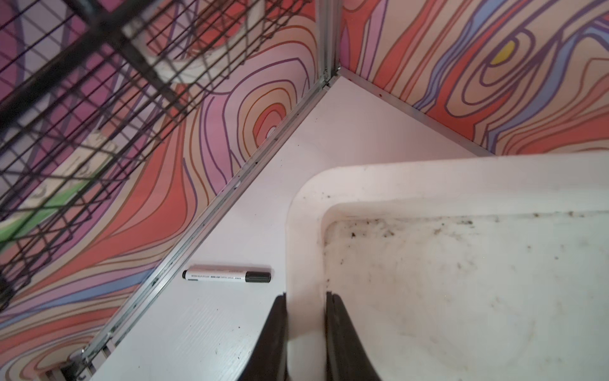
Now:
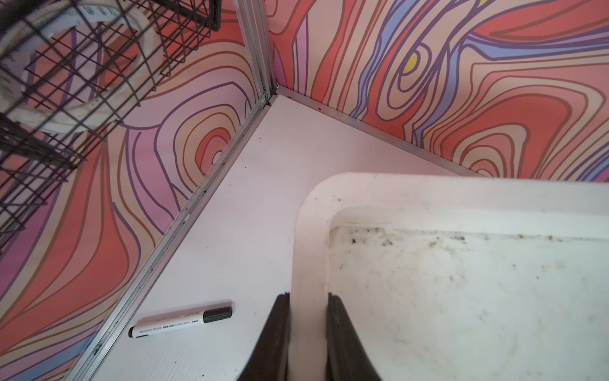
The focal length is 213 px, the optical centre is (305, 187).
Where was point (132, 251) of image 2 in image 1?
[191, 205]
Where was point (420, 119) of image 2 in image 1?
[498, 120]
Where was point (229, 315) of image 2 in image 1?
[268, 280]
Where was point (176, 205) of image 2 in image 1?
[230, 171]
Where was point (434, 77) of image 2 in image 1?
[531, 71]
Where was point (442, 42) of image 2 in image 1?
[554, 29]
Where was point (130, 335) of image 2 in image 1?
[184, 277]
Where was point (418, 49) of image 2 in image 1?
[518, 36]
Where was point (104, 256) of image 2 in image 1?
[169, 204]
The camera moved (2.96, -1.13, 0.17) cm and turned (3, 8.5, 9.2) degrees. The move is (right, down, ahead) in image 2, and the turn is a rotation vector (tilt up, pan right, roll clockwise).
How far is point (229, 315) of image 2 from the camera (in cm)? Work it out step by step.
Same point in image 1: (268, 280)
Lens distortion: small, but non-square pixels can throw off triangulation
Depth ≈ 31.4 cm
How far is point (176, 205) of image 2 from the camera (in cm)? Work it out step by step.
Same point in image 1: (230, 171)
Lens distortion: small
With the camera's turn undone = (230, 171) rotated by (-3, -8.5, -9.2) degrees = (192, 197)
Parallax in x = 192 - 176 = 16 px
Pixels from centre = 192 - 305 = -113 px
Depth = (focal length × move right - pixels from centre × move ahead) / parallax = (213 × 2.96 - (-113) × 0.17) / 16 = (630.48 - (-19.21)) / 16 = 649.69 / 16 = 40.6 cm
